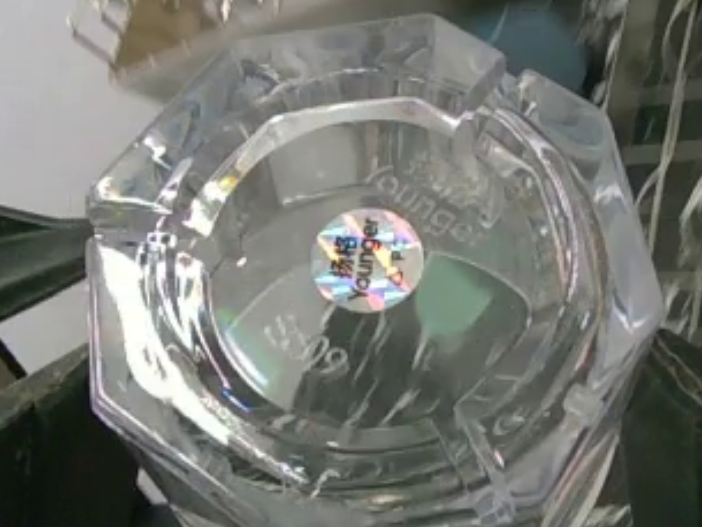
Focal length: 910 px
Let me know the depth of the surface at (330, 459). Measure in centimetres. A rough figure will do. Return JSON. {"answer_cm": 11}
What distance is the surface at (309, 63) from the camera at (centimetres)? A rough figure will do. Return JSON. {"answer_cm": 12}
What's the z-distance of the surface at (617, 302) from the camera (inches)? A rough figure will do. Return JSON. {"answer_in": 4}
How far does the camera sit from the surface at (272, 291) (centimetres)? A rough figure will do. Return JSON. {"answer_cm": 11}
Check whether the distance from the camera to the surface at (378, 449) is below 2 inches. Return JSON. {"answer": false}
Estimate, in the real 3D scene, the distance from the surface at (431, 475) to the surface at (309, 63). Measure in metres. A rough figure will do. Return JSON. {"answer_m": 0.06}
